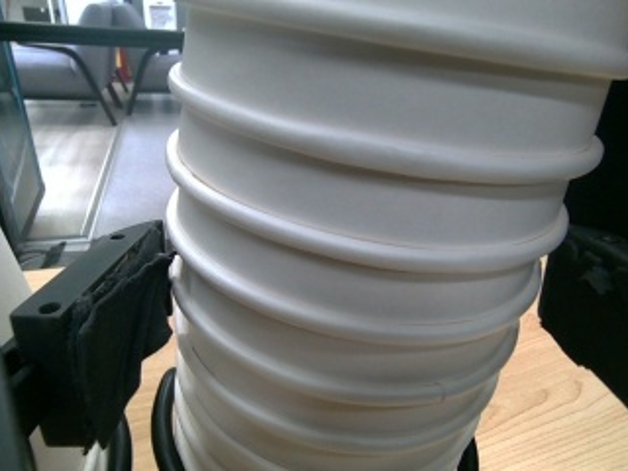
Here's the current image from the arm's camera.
Is pixel (40, 120) more distant from the camera than 5 metres? Reply YES or NO.
Answer:
NO
Need to know how much deeper pixel (150, 97) is than pixel (324, 407).
Answer:
3.692 metres
Is the camera more than 0.067 metres away from pixel (503, 73)? Reply YES or NO.
Answer:
NO
Quick one: depth of pixel (118, 391)?
Answer:
0.077 metres
Of pixel (544, 342) and pixel (48, 50), which lies nearer to the camera?
Answer:
pixel (544, 342)
Between pixel (118, 391) and pixel (503, 73), how far is it?
Answer:
0.079 metres
Straight-line distance, pixel (324, 407) to pixel (48, 50)?
Answer:
3.418 metres
